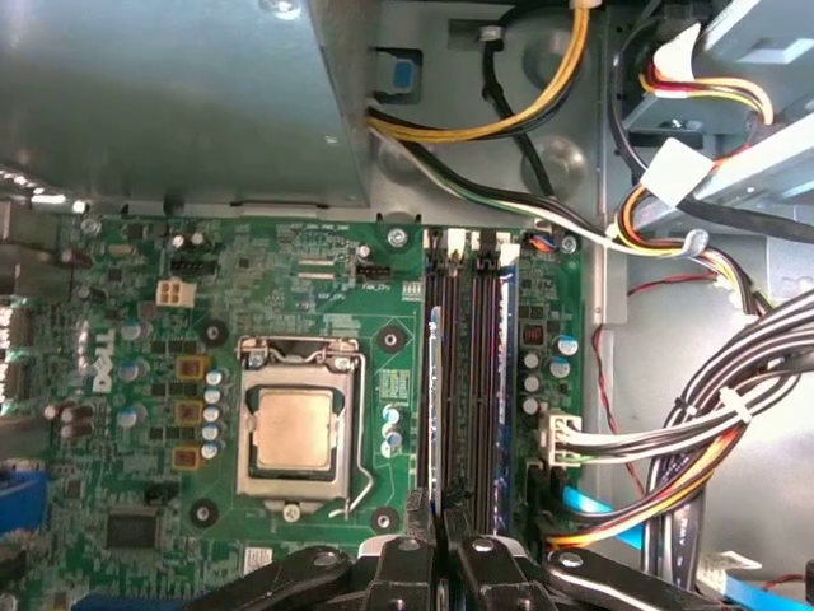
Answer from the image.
| the square metal processor @ (295, 427)–the glossy green motherboard @ (141, 460) distance (inches) | 3 |
| the glossy green motherboard distance from lens (inches) | 8 |
| sensor-to-square metal processor distance (inches) | 8 |
